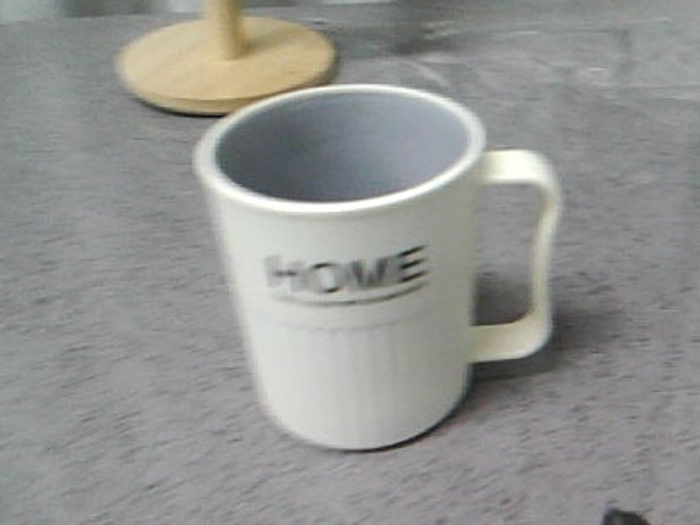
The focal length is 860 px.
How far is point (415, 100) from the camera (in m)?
0.286
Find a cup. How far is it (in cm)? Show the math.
Position in the image: (340, 188)
Edges: (351, 87), (443, 417)
Span in pixels = √((443 − 351)² + (417 − 87)²) = 343 px
Real span ≈ 11.6 cm
Depth = focal length × real span / span in pixels = 860 × 11.6 / 343 = 29.1 cm
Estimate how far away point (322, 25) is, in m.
0.614
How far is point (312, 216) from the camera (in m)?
0.230
